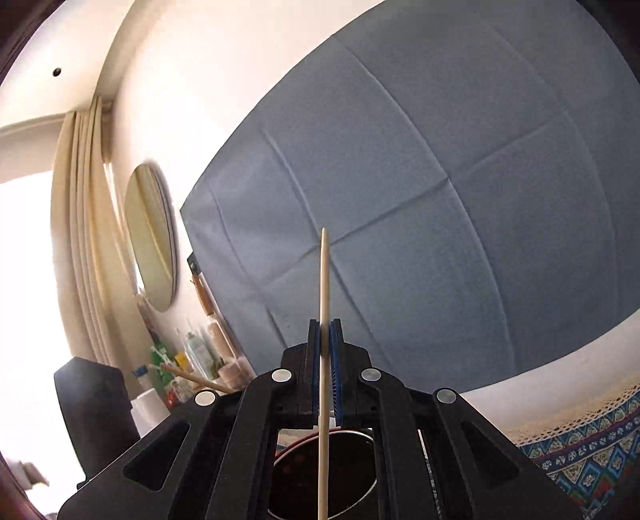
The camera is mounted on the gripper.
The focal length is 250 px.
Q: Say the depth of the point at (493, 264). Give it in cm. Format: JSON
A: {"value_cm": 25.1}
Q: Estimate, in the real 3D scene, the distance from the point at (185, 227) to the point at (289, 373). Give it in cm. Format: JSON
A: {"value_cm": 66.0}
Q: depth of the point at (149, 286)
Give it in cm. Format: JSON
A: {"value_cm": 89.7}
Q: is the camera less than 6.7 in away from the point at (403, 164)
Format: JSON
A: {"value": false}
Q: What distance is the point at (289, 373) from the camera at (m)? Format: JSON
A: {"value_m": 0.081}
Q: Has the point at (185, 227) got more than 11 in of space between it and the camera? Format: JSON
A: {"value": true}
